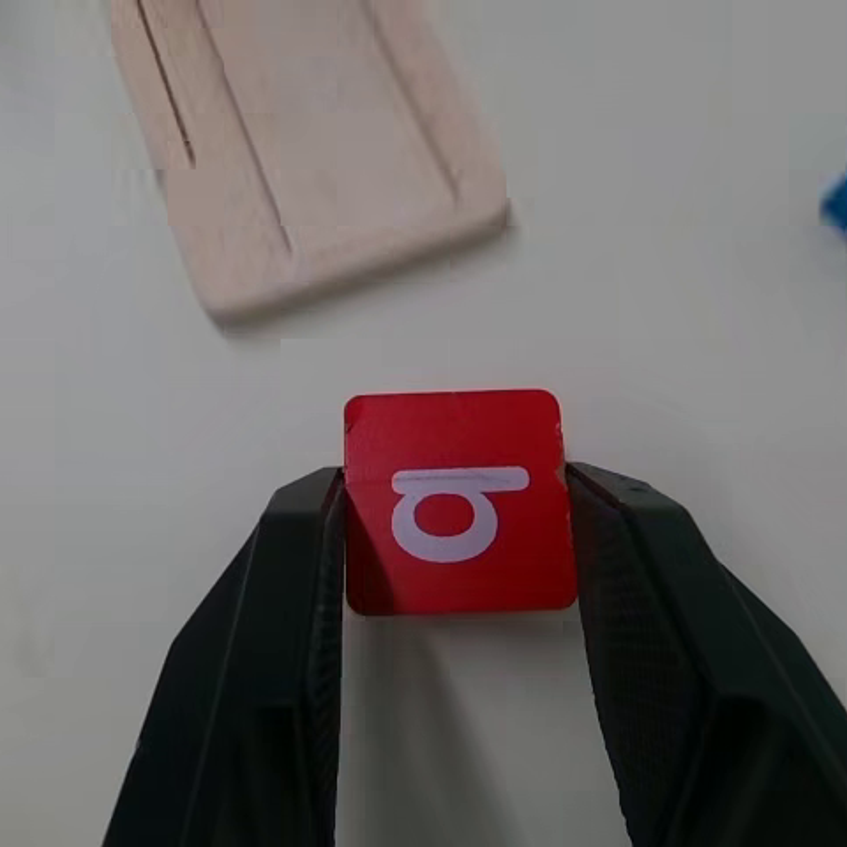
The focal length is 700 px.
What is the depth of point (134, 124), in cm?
14.4
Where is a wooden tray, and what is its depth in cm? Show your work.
Pixel: (306, 143)
Endpoints: (155, 167), (453, 69)
Apparent span = √((453 − 155)² + (167 − 69)²) = 314 px
Actual span ≈ 6.3 cm
Depth = focal length × actual span / apparent span = 700 × 6.3 / 314 = 14.0 cm
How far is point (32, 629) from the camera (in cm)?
11.4
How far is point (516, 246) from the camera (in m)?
0.129
